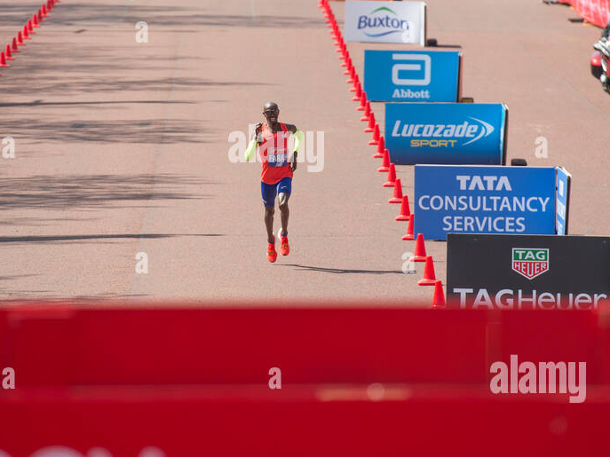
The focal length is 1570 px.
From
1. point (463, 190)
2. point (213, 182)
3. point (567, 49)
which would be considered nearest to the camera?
point (463, 190)

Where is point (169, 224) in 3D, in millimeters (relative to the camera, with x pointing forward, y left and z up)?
(17105, 1486, 48)

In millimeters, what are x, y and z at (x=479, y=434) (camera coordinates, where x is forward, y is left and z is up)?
(8243, -910, -1078)

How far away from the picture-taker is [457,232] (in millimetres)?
14643

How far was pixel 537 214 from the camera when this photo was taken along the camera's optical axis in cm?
1439

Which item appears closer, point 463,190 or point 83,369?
point 83,369

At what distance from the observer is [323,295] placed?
14.1m

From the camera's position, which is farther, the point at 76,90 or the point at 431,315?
the point at 76,90

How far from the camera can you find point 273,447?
8225 mm

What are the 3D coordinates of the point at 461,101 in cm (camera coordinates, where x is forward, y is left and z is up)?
(2349, -234, 190)

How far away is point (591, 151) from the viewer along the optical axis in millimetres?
21651

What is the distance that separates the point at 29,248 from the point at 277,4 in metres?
23.1

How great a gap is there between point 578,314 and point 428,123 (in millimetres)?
9975

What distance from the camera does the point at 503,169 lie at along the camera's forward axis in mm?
14590

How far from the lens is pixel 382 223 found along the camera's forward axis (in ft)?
56.6

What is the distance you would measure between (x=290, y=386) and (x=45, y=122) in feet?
50.9

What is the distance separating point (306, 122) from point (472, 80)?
5.43 metres

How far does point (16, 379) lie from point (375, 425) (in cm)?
213

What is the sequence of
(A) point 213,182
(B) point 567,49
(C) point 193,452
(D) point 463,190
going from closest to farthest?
(C) point 193,452 → (D) point 463,190 → (A) point 213,182 → (B) point 567,49

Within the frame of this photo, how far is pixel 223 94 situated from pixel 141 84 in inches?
73.6

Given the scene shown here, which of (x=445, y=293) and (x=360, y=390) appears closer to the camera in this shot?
(x=360, y=390)

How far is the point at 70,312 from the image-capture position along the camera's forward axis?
8.89 m

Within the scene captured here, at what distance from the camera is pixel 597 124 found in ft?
78.3
